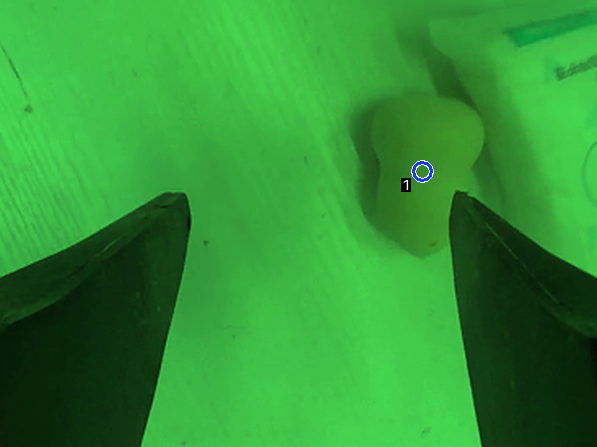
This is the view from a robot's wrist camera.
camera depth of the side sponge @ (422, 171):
21 cm
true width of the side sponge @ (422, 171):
3 cm
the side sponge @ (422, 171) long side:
5 cm
